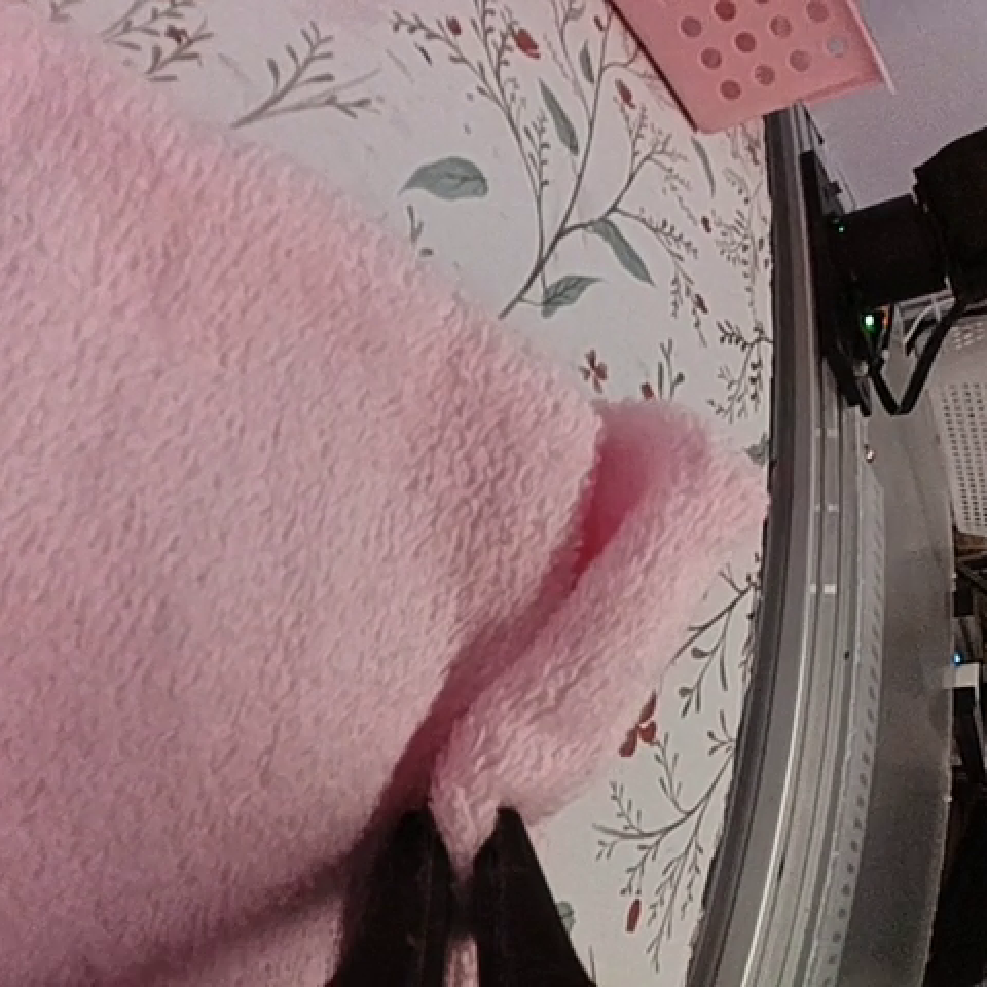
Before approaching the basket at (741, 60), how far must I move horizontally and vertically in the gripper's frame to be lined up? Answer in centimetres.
It's 10.7 cm to the right and 13.9 cm up.
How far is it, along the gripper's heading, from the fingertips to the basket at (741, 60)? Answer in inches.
I'd say 8.1 in.
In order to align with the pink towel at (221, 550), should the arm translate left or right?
I'm going with left.
